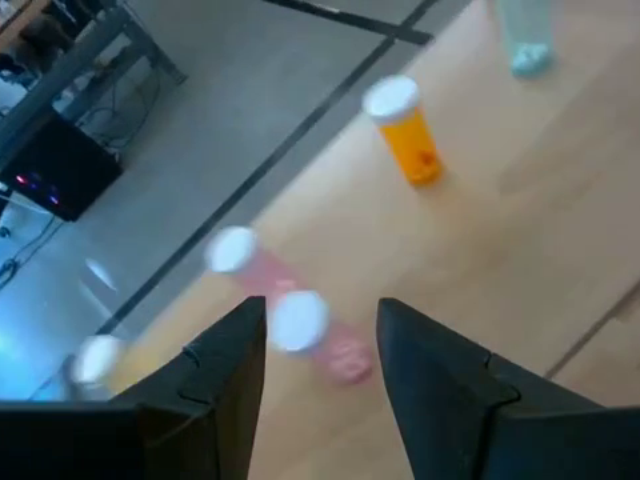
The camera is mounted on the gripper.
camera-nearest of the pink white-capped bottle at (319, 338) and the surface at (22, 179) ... pink white-capped bottle at (319, 338)
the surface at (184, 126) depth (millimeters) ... 2484
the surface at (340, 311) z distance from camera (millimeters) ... 239
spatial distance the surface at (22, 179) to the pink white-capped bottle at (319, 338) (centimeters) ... 268.6
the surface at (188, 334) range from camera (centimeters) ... 28.3
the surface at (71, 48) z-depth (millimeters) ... 2382
